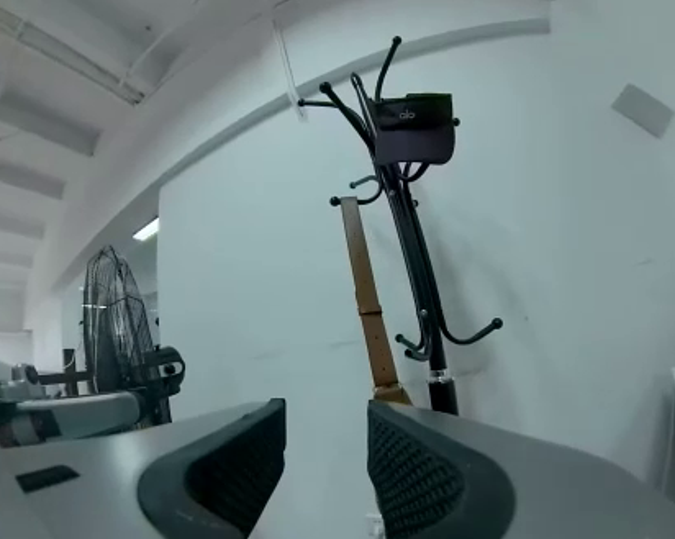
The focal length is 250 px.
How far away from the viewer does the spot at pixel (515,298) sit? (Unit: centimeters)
~62.8 cm
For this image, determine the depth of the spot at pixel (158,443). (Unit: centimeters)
~5.6 cm
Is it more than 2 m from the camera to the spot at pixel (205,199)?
no
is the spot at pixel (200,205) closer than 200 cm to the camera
yes
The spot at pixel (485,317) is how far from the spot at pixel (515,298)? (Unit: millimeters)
~101 mm
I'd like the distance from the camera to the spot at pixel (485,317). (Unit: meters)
~0.648 m
